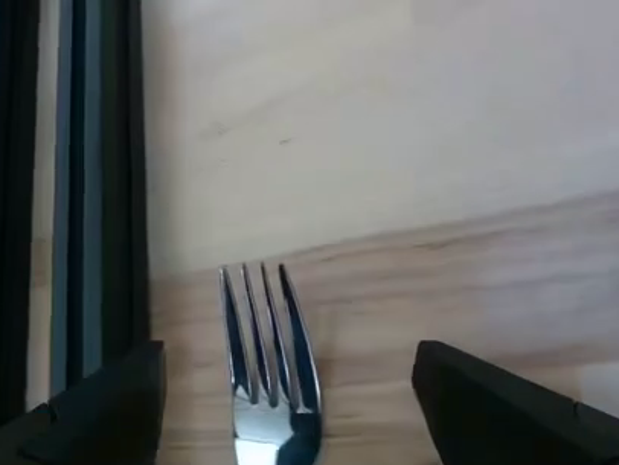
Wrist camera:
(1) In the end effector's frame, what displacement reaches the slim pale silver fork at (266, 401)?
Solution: left: 0.6cm, down: 1.6cm, forward: 0.9cm
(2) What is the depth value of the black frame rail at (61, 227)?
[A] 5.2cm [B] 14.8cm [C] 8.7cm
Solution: B
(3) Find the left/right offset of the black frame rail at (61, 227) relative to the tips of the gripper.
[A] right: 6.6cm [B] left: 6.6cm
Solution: B
